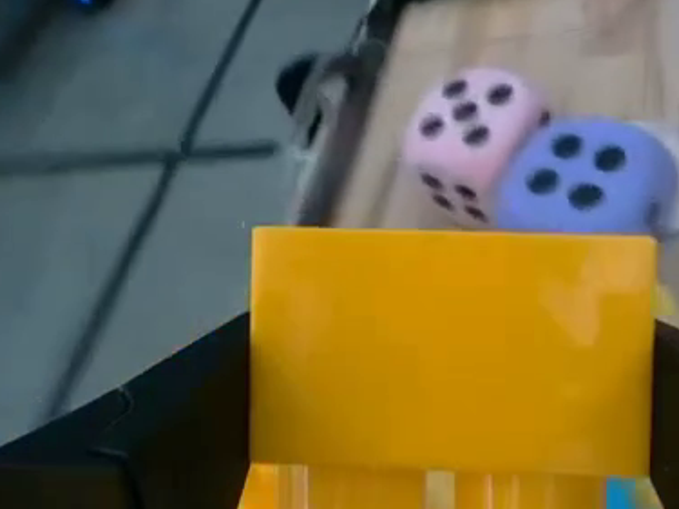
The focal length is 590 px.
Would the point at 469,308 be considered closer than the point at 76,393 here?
Yes

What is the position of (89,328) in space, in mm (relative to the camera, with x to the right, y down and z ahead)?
(-755, 225, 1862)

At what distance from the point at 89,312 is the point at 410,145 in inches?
68.68

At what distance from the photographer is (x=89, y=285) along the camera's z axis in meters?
1.97

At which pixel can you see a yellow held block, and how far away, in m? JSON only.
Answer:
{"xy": [455, 368], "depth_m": 0.090}

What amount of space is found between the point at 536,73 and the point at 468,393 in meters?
0.43

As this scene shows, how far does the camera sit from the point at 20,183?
99.79 inches

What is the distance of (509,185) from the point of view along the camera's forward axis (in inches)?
12.58

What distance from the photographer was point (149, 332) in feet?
5.68

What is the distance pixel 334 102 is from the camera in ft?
1.72

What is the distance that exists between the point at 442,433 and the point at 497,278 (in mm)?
25

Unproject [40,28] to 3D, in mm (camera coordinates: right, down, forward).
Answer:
(-1622, -1239, 3315)

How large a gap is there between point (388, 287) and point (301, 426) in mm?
26

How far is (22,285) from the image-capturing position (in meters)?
2.15

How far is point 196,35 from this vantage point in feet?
8.14

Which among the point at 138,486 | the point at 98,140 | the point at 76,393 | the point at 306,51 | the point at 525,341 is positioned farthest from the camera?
the point at 98,140

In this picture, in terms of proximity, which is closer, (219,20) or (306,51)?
(306,51)

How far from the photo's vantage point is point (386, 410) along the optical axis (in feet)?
0.30
